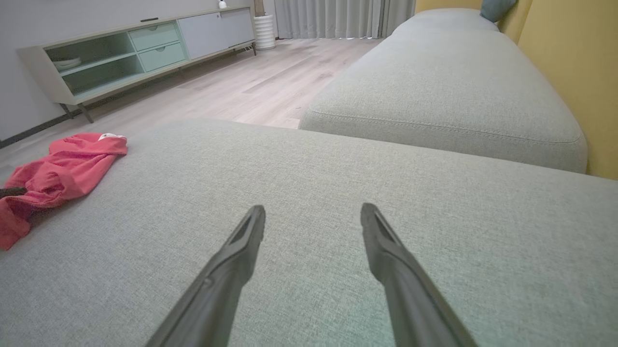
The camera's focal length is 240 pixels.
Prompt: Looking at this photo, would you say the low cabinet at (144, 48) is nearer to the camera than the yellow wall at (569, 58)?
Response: nope

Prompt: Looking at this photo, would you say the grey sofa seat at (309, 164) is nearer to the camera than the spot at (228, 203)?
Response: nope

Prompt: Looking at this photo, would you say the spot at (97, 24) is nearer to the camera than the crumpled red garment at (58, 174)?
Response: nope

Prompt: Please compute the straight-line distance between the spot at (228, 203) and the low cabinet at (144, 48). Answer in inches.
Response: 89.1 in

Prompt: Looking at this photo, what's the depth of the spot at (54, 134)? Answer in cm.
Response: 151.9 cm

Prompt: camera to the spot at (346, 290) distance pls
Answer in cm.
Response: 16.1 cm

